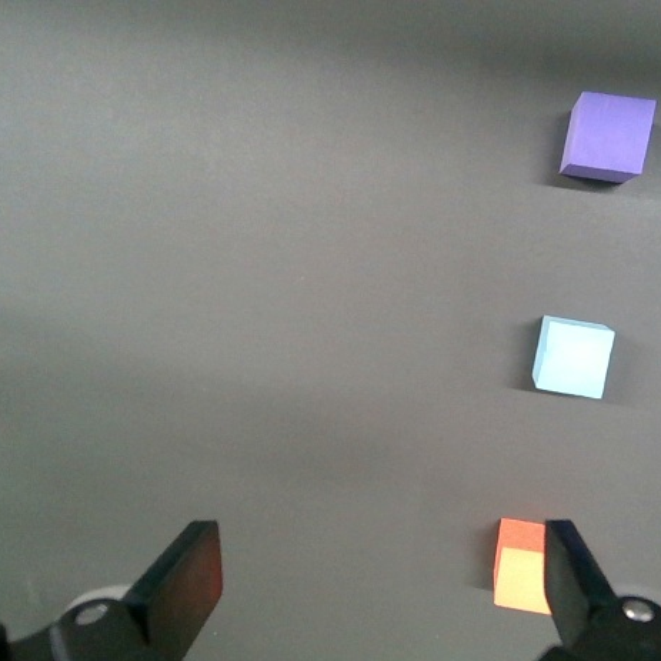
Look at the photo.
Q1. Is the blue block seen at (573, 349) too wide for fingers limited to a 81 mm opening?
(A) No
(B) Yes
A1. A

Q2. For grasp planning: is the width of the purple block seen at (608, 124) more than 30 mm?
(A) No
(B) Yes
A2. B

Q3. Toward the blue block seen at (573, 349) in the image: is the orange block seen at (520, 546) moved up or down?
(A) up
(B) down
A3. A

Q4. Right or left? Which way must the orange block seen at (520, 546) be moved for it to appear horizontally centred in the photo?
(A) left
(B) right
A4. A

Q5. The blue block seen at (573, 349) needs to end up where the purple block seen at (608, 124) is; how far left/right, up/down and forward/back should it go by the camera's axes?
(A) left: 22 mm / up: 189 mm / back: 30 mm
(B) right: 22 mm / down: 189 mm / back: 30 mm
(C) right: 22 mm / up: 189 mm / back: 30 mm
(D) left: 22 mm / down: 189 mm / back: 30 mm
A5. C

